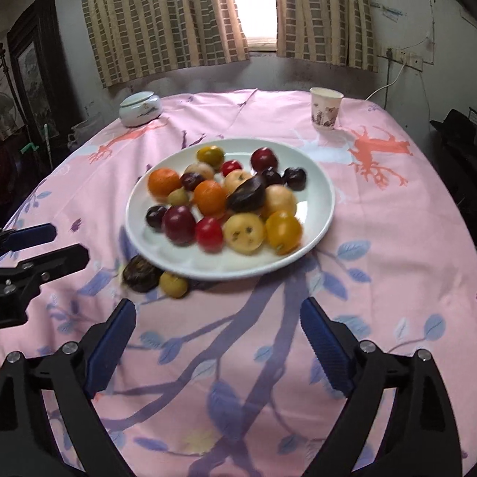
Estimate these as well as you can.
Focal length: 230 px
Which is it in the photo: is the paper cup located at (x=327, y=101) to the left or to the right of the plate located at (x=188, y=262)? right
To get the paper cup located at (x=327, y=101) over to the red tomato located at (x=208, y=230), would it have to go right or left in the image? left
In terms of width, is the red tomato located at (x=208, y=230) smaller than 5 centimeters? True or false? true
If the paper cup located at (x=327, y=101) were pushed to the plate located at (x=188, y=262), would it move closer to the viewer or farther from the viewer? closer
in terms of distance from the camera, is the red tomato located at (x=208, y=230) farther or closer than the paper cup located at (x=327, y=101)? closer
